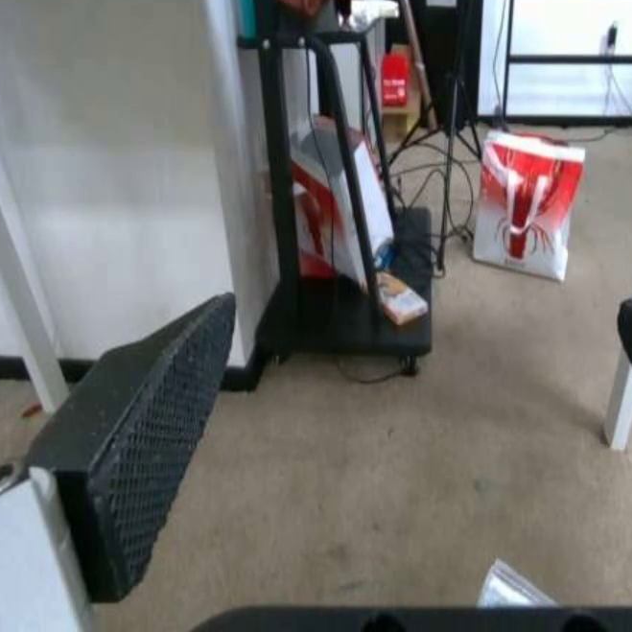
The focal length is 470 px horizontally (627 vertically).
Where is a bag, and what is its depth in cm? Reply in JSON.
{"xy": [532, 173], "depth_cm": 138.8}
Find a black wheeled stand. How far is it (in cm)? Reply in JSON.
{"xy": [321, 316], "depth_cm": 117.7}
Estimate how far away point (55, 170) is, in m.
0.926
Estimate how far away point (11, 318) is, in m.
0.947
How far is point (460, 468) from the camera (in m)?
0.930
